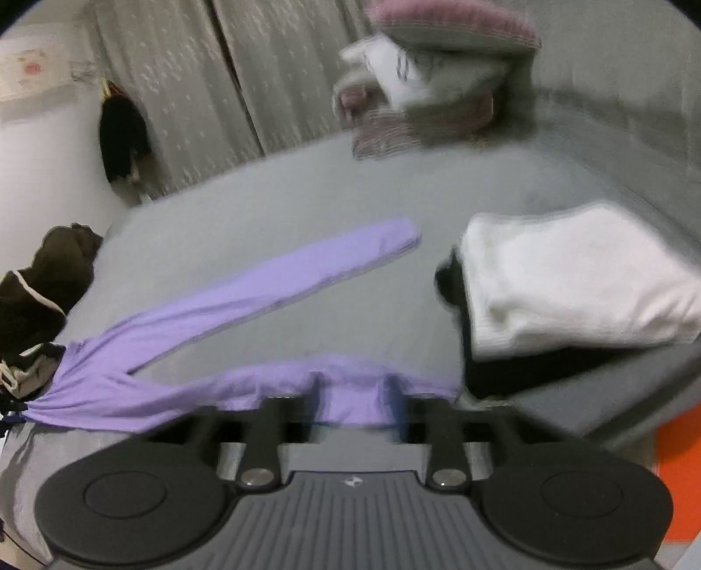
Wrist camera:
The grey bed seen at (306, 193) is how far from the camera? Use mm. Estimated at 811 millimeters.
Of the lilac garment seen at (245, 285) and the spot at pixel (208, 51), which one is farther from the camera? The spot at pixel (208, 51), I'd say.
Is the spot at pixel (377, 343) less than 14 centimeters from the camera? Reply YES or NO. NO
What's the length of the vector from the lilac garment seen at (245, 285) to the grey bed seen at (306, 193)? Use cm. I'd say 39.6 centimeters.
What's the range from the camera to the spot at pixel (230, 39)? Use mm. The depth is 1728 millimeters.
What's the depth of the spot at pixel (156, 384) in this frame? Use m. Roughly 0.378 meters.
